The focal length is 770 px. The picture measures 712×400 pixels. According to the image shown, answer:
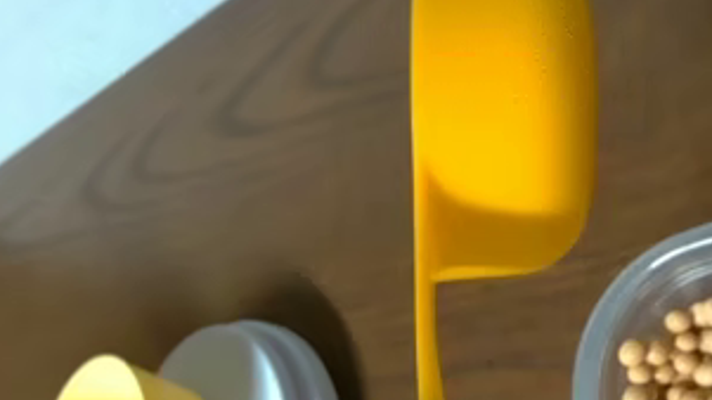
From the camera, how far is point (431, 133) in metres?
0.115

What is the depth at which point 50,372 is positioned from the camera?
60.5 cm

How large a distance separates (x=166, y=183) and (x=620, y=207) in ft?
1.182

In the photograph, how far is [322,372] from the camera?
35.2 cm

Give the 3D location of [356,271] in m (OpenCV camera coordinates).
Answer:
(0.001, 0.035, 0.378)

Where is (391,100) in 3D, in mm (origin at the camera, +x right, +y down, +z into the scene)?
(19, -51, 398)

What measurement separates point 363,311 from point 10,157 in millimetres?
605

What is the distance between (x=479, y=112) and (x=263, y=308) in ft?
1.074

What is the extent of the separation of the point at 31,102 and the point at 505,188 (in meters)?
0.697

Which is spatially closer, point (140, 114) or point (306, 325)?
point (306, 325)

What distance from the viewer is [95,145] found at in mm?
673

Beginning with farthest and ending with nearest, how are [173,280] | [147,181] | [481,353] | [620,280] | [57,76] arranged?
1. [57,76]
2. [147,181]
3. [173,280]
4. [481,353]
5. [620,280]

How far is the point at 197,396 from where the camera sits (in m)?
0.359

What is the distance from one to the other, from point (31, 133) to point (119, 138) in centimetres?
19.8

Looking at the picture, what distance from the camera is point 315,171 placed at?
1.406 ft

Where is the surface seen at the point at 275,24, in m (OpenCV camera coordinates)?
(-0.051, -0.113, 0.509)

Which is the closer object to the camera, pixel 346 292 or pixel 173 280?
pixel 346 292

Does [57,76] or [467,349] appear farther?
[57,76]

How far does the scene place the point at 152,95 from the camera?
2.027 feet

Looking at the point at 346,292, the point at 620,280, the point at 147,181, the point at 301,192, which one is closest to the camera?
the point at 620,280

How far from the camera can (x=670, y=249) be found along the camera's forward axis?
0.181 metres

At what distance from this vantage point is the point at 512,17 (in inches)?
4.59

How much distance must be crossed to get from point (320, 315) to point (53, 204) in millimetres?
408
